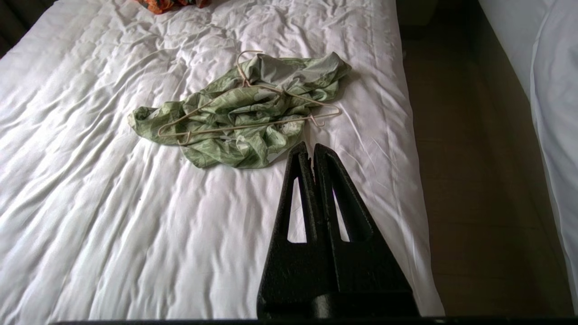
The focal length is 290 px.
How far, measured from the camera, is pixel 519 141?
49.11 inches

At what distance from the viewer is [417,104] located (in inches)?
61.72

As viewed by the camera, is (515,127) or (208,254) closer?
(208,254)

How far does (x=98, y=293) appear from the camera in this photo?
1.583 ft

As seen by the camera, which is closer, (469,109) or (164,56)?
(164,56)

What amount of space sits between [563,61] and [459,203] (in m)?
0.616

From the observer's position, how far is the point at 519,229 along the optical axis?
3.788ft

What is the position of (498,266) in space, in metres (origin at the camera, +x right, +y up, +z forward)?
(0.782, -0.384, 1.075)

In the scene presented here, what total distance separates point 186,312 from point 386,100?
23.76 inches

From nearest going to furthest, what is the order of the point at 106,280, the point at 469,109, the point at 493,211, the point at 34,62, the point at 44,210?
the point at 106,280
the point at 44,210
the point at 34,62
the point at 493,211
the point at 469,109

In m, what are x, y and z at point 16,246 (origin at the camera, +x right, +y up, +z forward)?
(-0.498, -0.151, 0.525)

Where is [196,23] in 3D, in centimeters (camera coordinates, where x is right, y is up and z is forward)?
(-29.6, 44.4, 90.9)

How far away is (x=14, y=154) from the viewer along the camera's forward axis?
64.0cm

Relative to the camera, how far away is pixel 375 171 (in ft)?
1.935

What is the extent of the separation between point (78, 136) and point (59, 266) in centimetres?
30.2

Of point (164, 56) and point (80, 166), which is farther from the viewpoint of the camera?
point (164, 56)

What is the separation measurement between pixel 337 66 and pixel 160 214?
51.3cm

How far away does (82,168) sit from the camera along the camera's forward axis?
0.620 metres

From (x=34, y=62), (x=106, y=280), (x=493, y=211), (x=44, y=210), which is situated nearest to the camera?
(x=106, y=280)

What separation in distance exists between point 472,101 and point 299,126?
1.378 metres

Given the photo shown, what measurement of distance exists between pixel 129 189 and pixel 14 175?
0.849 feet

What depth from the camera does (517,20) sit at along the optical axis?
3.724 feet

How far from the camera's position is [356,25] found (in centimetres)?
87.2
